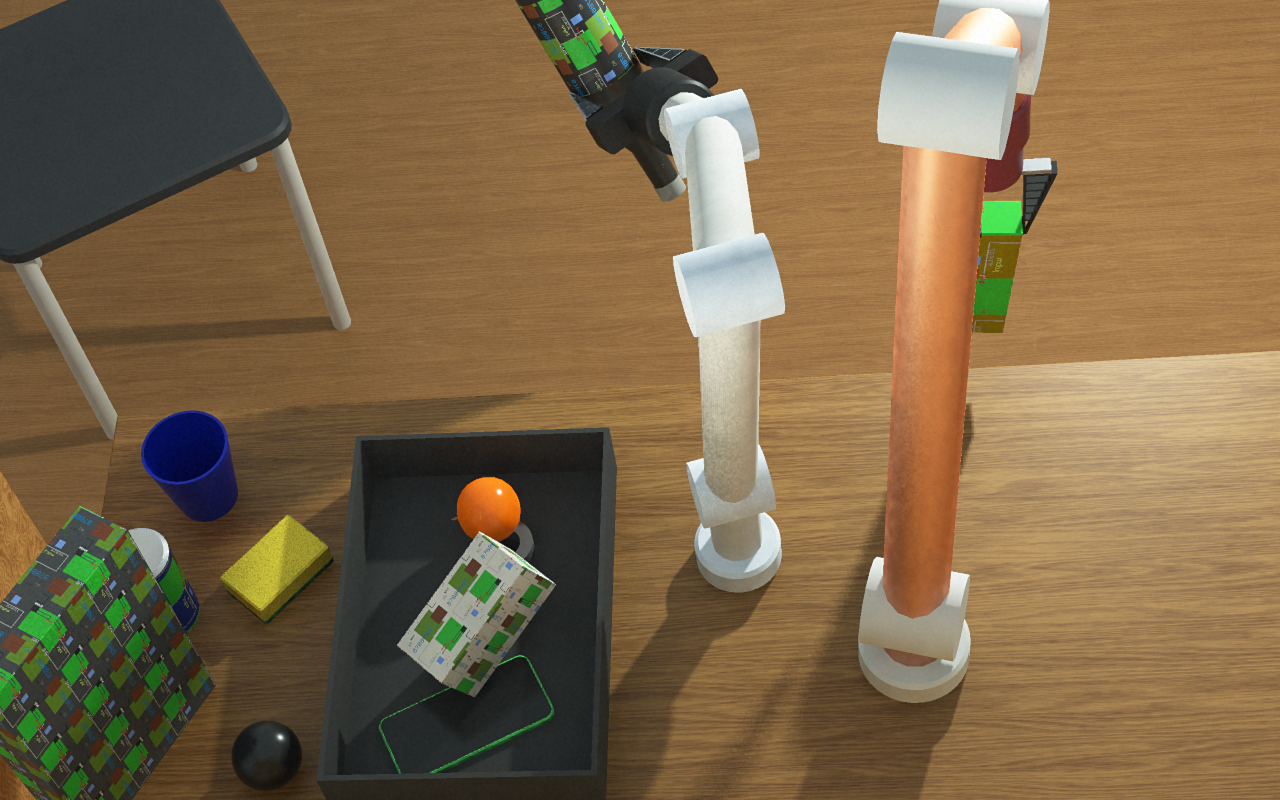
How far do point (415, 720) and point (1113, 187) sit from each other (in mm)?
1701

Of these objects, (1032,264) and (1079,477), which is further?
(1032,264)

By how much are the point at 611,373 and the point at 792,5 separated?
79.6cm

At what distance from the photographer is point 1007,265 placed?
2.096 metres

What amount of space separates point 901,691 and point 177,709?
0.697m

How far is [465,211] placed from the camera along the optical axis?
3.436 metres

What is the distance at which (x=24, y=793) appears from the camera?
2463mm

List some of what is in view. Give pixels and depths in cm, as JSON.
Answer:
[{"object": "sponge", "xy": [277, 569], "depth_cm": 216.9}]

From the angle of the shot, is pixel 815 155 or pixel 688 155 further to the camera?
pixel 815 155

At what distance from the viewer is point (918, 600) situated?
194.6cm

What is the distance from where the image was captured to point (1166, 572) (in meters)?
2.105

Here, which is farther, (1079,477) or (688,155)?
(1079,477)

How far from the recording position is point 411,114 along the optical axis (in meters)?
3.565

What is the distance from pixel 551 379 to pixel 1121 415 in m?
1.200

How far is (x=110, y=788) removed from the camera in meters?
2.028

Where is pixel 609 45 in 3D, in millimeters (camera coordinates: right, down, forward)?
(-31, -355, 2155)

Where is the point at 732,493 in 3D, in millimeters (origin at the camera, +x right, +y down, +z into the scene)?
(86, 87, 1998)

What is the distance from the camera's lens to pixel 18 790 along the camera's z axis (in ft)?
8.023
